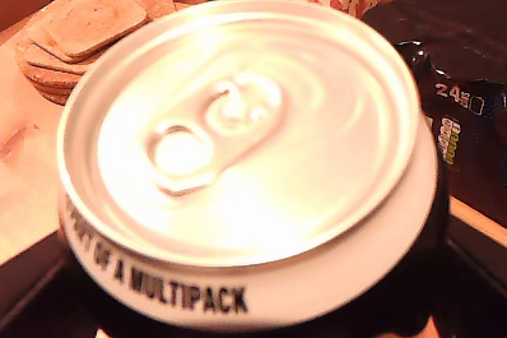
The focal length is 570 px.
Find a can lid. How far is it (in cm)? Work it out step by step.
Pixel: (243, 129)
Endpoints: (59, 143), (416, 121)
Size in the image = √((416 - 59)² + (143 - 121)²) = 358 px
True size ≈ 5.1 cm
Depth = focal length × true size / size in the image = 570 × 5.1 / 358 = 8.1 cm
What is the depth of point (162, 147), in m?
0.081
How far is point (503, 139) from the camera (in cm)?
39.0
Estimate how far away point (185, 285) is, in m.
0.071
